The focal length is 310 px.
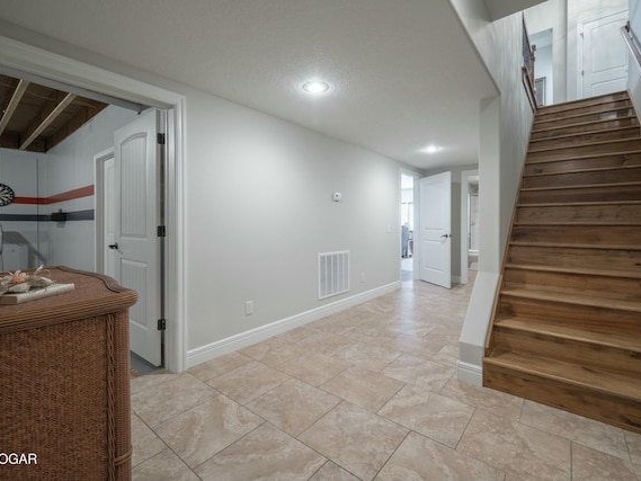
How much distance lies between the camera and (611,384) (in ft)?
5.83

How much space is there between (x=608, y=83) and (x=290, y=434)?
7691 mm

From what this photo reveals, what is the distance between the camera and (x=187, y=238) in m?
2.31

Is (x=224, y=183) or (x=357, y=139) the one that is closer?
(x=224, y=183)

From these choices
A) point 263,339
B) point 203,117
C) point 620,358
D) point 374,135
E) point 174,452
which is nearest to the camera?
point 174,452

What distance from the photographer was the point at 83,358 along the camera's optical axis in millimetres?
719

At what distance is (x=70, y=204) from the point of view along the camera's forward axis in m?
4.28

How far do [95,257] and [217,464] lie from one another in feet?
10.5

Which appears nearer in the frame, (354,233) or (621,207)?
(621,207)

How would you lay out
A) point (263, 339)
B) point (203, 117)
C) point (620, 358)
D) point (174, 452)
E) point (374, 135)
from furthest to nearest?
point (374, 135)
point (263, 339)
point (203, 117)
point (620, 358)
point (174, 452)

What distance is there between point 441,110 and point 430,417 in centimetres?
249

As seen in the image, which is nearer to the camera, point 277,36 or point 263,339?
point 277,36

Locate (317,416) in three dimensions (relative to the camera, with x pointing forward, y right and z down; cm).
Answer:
(176, -2, 99)

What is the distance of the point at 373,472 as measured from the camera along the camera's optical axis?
137 centimetres

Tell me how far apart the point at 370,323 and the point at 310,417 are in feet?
5.71

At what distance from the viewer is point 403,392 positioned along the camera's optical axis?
6.60ft

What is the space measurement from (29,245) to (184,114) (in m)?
4.87

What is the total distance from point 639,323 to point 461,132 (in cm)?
238

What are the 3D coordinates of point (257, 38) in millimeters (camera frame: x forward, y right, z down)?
(1762, -357, -1134)

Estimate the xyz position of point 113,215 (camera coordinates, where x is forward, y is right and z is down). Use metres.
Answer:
(3.30, -2.21, -0.26)

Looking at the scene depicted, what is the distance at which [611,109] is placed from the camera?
13.1 feet

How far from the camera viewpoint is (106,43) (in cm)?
178

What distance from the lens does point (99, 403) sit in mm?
751
